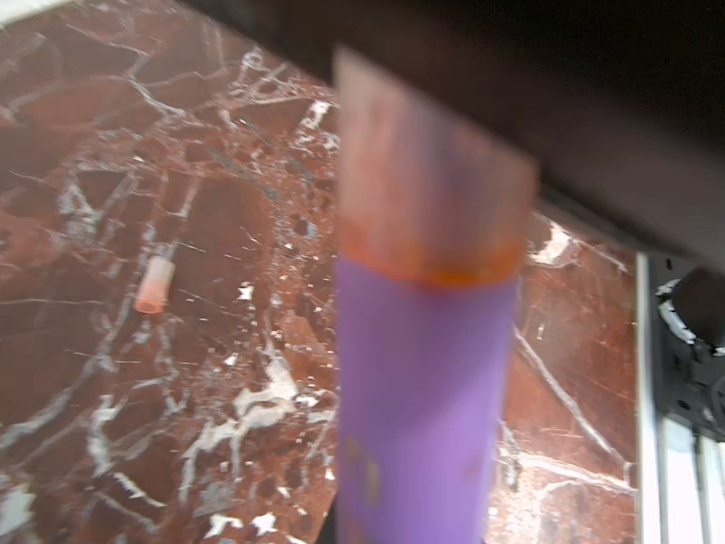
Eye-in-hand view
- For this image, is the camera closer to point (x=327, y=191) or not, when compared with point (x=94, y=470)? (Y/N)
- N
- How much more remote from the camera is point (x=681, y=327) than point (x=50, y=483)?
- 8.9cm
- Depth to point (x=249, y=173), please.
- 37.3cm
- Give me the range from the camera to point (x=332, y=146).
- 41.0cm
